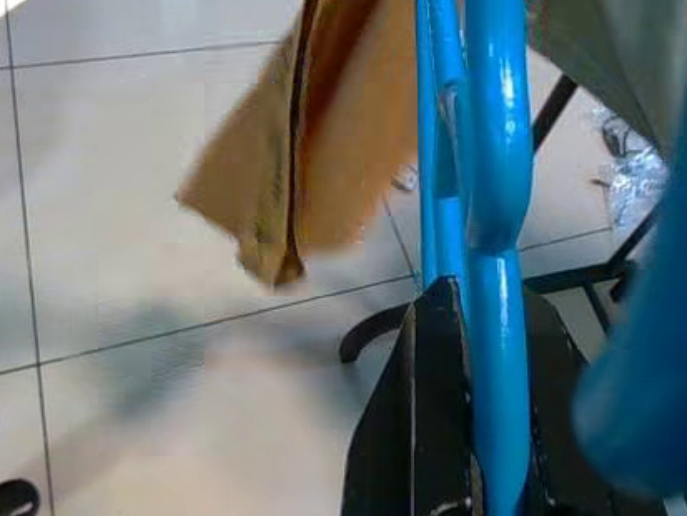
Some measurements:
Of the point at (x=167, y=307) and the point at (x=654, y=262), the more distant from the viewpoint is the point at (x=167, y=307).
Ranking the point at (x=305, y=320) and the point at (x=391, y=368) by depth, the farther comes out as the point at (x=305, y=320).
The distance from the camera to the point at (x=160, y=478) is 0.889 m.
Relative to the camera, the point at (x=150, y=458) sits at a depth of 0.899 m.
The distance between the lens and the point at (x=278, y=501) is 0.888 m.
